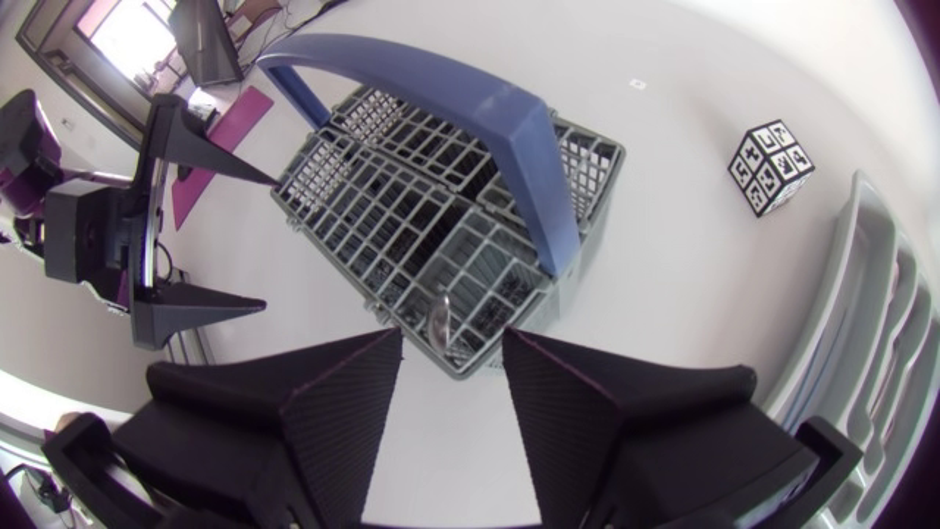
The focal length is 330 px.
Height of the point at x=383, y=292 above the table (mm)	120
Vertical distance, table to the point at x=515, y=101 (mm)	208
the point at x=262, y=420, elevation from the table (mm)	225
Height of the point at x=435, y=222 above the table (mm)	123
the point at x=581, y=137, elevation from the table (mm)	120
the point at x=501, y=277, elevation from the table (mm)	123
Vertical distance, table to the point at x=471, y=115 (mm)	209
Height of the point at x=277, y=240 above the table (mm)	0
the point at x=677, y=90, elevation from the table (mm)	0
